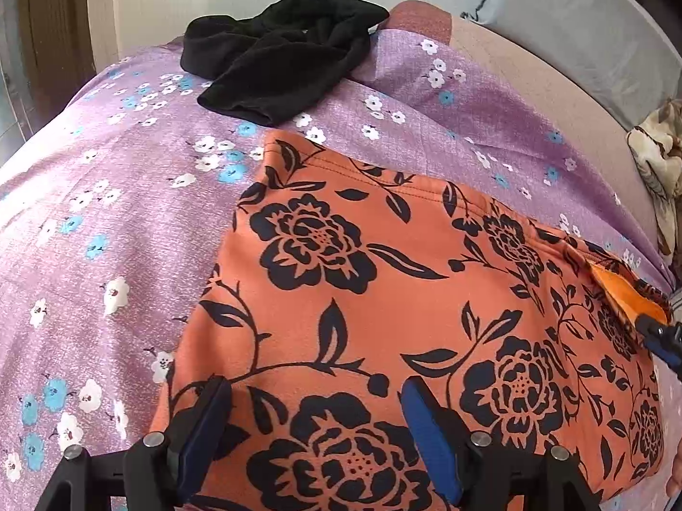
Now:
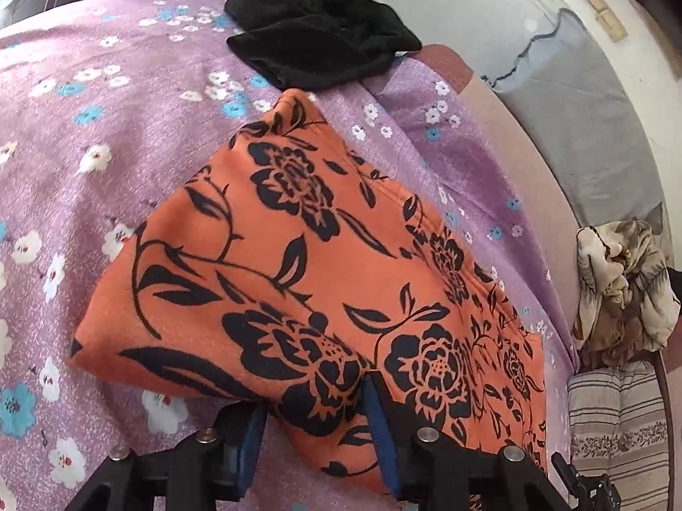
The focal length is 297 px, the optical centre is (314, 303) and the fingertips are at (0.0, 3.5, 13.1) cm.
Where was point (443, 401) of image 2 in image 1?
[531, 421]
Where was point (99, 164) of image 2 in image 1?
[120, 301]
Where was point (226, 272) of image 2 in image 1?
[262, 382]
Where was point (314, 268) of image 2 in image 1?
[356, 330]
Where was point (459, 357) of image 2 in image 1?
[541, 363]
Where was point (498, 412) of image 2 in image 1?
[597, 394]
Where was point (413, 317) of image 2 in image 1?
[482, 340]
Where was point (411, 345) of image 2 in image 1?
[486, 372]
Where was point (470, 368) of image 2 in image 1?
[557, 361]
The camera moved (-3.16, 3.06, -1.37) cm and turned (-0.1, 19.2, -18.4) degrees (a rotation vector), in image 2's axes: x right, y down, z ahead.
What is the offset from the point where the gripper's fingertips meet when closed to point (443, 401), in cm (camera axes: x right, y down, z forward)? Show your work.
In image 1: (531, 421)
Lens distortion: too large to triangulate
Estimated depth ~ 16.0 cm
Right of the camera ~ 7.8 cm
Down from the camera ~ 5.9 cm
From the fingertips = (right, down, depth) - fingertips = (7.8, 5.9, 16.0) - (0.0, 3.5, 13.1) = (7.8, 2.4, 2.9) cm
Between the fingers? no
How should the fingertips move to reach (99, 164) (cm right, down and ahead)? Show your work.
In image 1: (120, 301)
Lens distortion: too large to triangulate
Estimated depth ~ 11.8 cm
Right of the camera ~ -11.9 cm
Down from the camera ~ -7.7 cm
From the fingertips = (right, down, depth) - fingertips = (-11.9, -7.7, 11.8) - (0.0, 3.5, 13.1) = (-11.9, -11.2, -1.3) cm
Between the fingers? no
